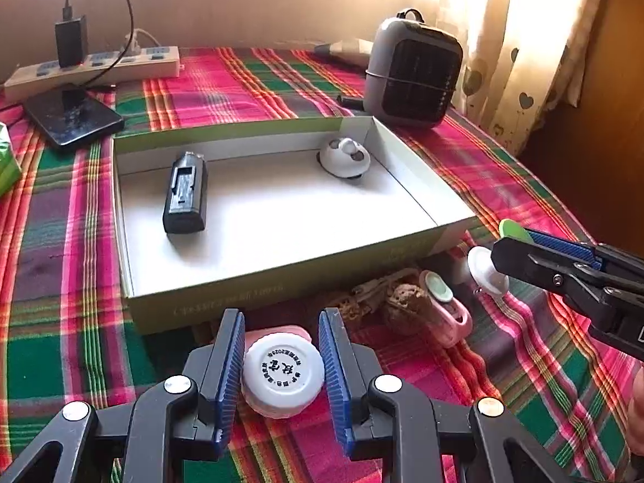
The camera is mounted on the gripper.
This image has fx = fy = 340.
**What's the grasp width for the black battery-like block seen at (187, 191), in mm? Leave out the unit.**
26

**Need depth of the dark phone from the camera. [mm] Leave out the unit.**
290

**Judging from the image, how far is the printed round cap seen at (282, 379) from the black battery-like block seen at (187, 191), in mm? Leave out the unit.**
151

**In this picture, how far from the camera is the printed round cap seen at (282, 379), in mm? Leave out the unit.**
99

